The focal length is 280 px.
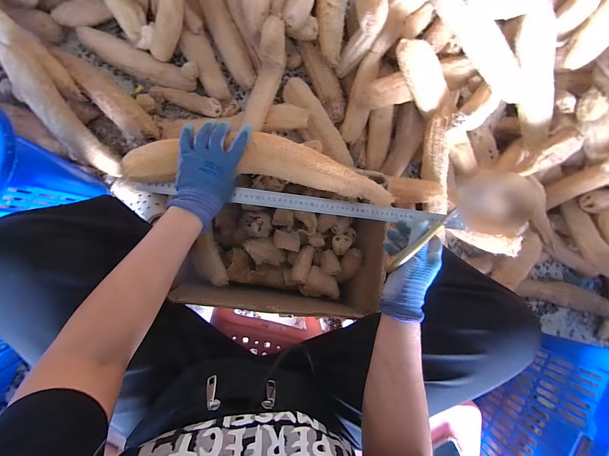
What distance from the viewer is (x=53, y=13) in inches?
27.55

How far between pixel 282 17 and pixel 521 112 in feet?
2.197

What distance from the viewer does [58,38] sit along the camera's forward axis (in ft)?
2.353

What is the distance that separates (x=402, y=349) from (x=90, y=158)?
0.778 metres

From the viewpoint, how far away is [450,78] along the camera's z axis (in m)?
0.759

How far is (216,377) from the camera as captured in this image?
1.062 ft

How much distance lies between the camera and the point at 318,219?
0.596m

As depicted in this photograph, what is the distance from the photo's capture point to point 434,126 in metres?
0.692

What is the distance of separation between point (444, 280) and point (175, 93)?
2.595 ft

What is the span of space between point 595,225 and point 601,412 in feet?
1.836

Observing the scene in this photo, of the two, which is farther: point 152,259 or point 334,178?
point 334,178

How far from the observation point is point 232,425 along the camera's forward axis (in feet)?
0.874

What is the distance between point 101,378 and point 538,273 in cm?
123.4

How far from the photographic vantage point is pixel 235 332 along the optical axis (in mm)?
565

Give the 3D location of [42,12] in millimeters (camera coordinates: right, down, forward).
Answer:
(-650, -535, 684)

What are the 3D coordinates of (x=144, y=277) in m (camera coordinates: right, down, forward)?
(-0.199, 0.061, 0.343)

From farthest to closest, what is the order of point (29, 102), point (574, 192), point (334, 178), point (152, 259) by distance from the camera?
point (574, 192), point (29, 102), point (334, 178), point (152, 259)

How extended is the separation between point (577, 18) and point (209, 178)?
0.929 m

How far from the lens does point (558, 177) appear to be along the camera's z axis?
0.824 metres

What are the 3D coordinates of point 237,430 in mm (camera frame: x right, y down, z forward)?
(-64, 193, 263)

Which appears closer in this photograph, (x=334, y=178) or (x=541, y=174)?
(x=334, y=178)

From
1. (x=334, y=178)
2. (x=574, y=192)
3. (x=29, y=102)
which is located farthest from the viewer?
(x=574, y=192)

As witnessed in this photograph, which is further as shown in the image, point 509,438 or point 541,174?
point 541,174
